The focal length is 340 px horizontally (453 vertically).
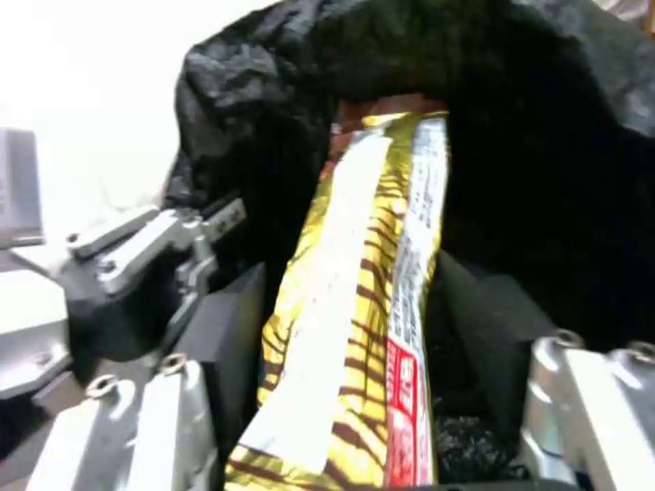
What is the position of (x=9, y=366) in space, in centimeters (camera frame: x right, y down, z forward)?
(-13.1, 3.9, 13.7)

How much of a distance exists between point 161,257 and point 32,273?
0.05 meters

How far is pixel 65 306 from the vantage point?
0.484ft

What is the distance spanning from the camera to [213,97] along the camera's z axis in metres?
0.19

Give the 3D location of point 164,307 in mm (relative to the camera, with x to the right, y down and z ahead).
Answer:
(-87, 26, 179)

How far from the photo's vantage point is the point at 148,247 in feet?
0.55

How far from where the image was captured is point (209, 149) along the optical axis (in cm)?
20.1

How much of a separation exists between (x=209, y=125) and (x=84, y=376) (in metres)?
0.12

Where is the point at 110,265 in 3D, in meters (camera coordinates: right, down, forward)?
(-0.103, 0.009, 0.158)

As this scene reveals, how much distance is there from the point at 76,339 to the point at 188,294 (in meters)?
0.05

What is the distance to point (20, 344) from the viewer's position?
13.8 cm

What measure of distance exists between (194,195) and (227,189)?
0.02 metres

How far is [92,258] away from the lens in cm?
16.4

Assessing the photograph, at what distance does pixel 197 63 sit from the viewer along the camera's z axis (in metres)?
0.19

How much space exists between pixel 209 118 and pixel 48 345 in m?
0.12

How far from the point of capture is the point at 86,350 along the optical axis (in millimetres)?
155

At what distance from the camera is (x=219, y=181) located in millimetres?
208
